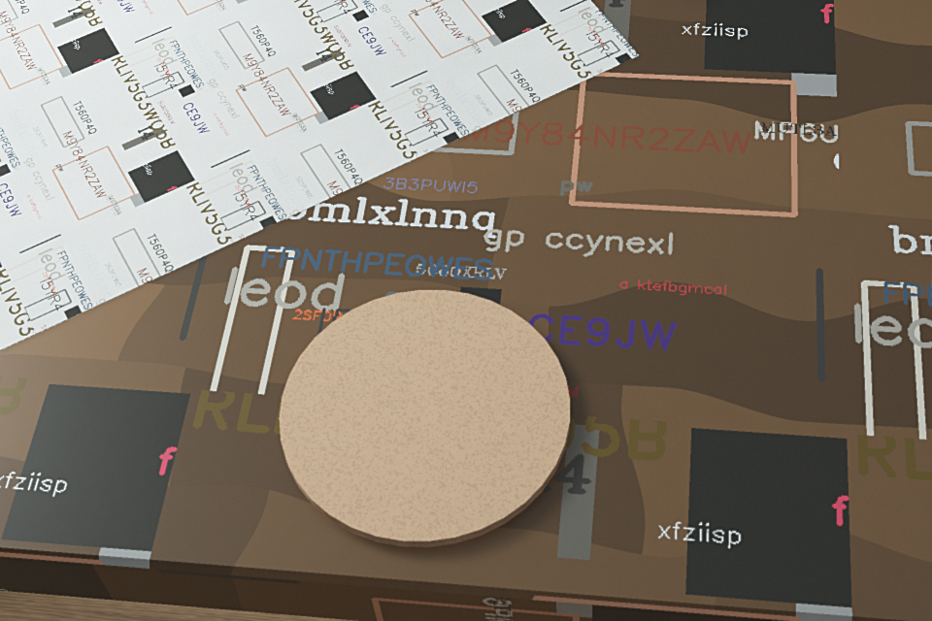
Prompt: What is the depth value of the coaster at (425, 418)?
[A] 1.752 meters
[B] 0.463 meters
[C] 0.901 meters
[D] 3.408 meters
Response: B

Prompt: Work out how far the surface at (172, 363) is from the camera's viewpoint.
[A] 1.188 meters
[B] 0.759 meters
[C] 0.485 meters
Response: C

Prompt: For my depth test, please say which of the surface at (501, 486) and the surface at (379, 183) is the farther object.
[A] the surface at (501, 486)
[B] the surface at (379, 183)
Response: B

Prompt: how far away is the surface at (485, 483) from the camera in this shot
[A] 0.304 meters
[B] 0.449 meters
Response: B

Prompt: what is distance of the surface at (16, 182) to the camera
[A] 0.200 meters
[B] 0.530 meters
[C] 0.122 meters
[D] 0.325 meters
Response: B

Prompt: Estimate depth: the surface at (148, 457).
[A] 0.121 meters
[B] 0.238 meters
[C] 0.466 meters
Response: C

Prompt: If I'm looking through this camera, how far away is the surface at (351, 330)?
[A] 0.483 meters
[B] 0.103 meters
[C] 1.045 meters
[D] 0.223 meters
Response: A

